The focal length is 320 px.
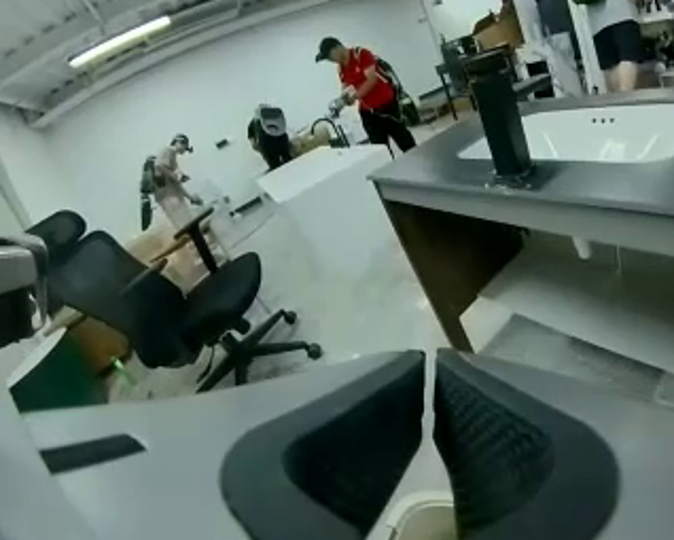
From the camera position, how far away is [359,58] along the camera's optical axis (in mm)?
2420

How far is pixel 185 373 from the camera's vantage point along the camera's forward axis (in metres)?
1.971

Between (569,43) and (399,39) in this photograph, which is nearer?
(569,43)

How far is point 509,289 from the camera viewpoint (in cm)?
93.8

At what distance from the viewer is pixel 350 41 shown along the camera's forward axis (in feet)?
14.381

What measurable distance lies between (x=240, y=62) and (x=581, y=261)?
16.372ft

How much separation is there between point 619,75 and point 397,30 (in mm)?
4169

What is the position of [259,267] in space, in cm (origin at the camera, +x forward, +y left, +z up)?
(154.1, 35.6, 0.5)

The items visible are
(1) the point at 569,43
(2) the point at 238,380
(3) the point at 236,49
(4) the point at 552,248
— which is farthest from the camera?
(3) the point at 236,49

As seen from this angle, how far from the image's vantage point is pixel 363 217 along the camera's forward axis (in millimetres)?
1977

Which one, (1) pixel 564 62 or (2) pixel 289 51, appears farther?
(2) pixel 289 51

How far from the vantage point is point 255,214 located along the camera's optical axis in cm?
452.8

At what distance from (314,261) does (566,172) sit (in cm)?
183.8

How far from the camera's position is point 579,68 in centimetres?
227.2

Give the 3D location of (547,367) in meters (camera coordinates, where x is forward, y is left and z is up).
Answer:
(0.874, -0.635, -0.345)

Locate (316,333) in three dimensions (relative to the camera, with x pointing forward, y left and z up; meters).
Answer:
(1.684, 0.105, -0.319)

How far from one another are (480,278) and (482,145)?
529mm

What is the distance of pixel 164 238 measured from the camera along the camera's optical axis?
104.97 inches

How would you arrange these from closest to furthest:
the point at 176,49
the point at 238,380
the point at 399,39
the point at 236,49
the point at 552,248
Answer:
the point at 552,248
the point at 238,380
the point at 176,49
the point at 236,49
the point at 399,39

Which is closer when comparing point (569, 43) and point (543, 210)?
point (543, 210)

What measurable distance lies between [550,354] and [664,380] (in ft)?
1.199

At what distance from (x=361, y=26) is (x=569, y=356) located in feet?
18.129

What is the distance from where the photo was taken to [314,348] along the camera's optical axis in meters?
1.519
